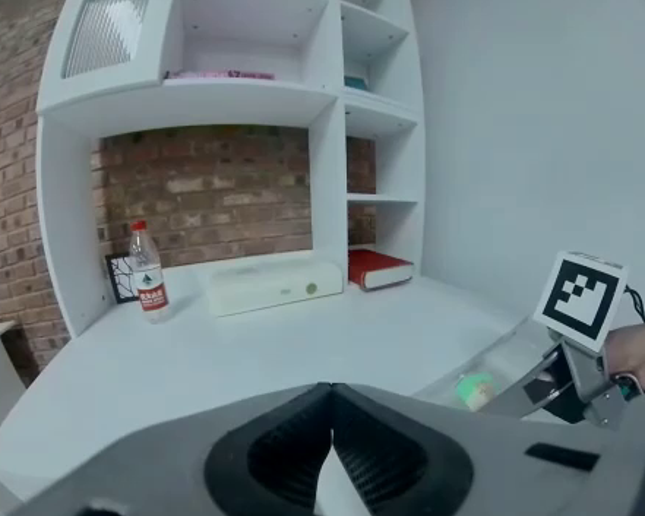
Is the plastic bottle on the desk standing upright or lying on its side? Standing upright
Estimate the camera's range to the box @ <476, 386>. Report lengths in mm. around 198 mm
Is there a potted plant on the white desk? No, there is no potted plant on the desk.
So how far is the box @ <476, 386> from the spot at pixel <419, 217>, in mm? around 558 mm
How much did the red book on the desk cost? Can't tell from the photo
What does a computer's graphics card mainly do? It mainly processes the images shown on the screen.
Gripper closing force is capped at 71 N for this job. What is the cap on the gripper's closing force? 71 N
